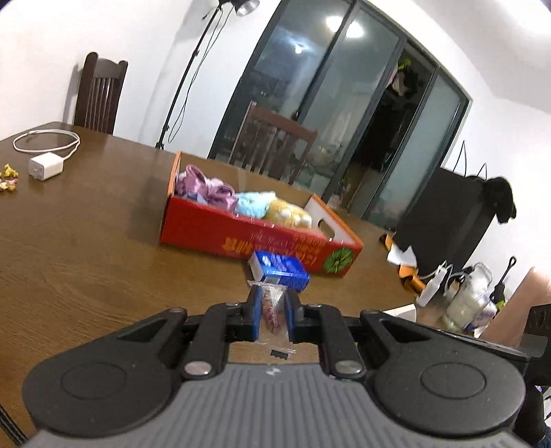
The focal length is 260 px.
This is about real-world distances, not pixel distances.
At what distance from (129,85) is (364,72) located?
75.65 inches

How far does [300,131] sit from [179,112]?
0.99 meters

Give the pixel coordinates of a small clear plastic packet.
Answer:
[271, 306]

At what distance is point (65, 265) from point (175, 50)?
6.248ft

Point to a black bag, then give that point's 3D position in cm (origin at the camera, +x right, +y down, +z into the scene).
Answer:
[454, 233], at (50.0, 1.0, 58.5)

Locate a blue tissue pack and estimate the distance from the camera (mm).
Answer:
[279, 272], 336 mm

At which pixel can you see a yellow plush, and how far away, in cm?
[289, 213], 47.5 cm

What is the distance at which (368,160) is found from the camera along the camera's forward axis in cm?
252.3

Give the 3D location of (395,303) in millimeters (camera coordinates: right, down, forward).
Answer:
(243, 146, 458)

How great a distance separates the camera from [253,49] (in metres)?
1.59

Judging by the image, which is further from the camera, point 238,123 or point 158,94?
point 238,123

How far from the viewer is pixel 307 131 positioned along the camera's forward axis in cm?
129.8

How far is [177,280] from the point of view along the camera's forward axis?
27.6cm

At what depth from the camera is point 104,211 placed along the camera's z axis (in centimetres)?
31.5

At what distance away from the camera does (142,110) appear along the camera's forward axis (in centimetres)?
152.4

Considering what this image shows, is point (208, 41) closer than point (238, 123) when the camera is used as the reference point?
Yes

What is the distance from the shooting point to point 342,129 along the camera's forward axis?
2166 millimetres

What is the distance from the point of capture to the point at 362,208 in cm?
270.4

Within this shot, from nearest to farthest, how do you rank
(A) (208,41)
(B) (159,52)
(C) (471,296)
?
1. (C) (471,296)
2. (B) (159,52)
3. (A) (208,41)

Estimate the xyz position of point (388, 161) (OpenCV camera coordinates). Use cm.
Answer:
(120.1, -71.8, 243.6)

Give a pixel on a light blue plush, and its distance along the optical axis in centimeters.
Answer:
[253, 203], 45.4 centimeters

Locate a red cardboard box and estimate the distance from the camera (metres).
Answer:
(247, 241), 0.353 metres

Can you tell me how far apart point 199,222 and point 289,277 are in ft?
0.45
